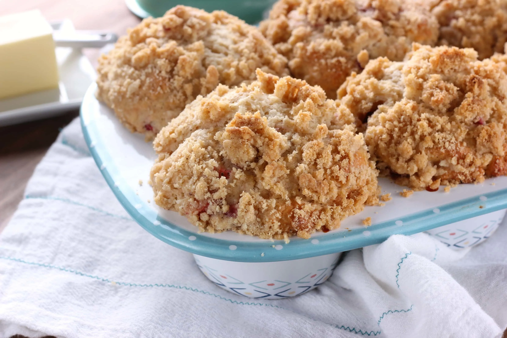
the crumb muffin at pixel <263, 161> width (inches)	3.5
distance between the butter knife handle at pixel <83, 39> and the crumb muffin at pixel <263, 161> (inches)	8.6
